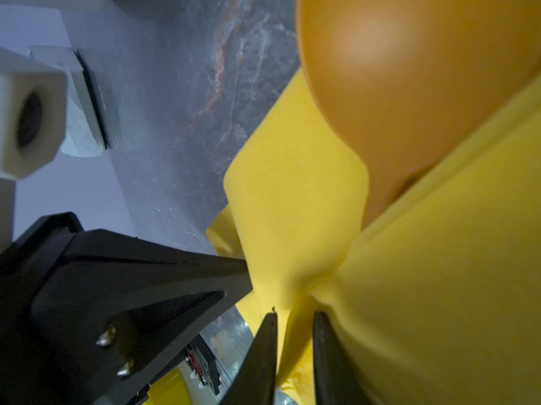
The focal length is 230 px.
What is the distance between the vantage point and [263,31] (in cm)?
7.4

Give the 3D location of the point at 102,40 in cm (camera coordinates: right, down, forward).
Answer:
(-16.9, -15.5, 24.8)

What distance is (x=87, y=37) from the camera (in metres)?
0.305

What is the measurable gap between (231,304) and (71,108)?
424mm

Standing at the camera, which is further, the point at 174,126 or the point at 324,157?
the point at 174,126

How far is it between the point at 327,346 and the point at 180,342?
0.281 feet

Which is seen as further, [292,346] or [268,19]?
[292,346]

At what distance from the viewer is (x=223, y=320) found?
0.218 m

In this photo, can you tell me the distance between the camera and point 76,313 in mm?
92

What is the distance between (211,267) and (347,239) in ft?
0.247

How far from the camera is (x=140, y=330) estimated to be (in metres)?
0.127

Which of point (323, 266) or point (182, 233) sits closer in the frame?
point (323, 266)

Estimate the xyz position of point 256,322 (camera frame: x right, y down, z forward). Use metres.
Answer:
(-0.008, 0.071, 0.148)

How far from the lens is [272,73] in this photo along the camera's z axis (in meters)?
0.076

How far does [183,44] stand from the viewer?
11.8 cm

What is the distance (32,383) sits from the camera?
85mm

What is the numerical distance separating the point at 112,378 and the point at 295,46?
0.467 ft
